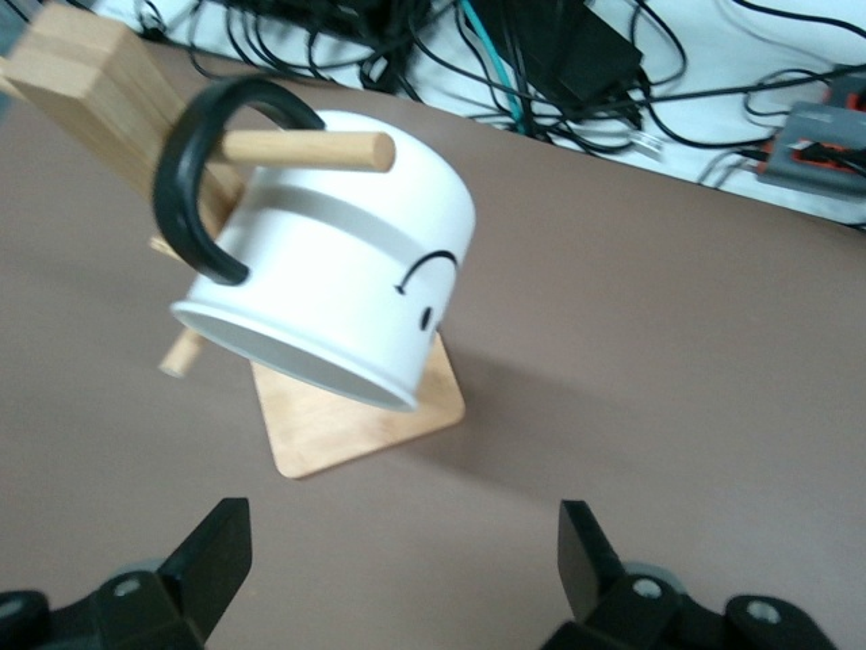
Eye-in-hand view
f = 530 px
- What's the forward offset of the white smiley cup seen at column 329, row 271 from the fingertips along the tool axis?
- 0.9 centimetres.
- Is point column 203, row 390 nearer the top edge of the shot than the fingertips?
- Yes.
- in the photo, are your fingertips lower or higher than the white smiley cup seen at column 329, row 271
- Lower.
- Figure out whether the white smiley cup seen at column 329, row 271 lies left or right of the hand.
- Left.
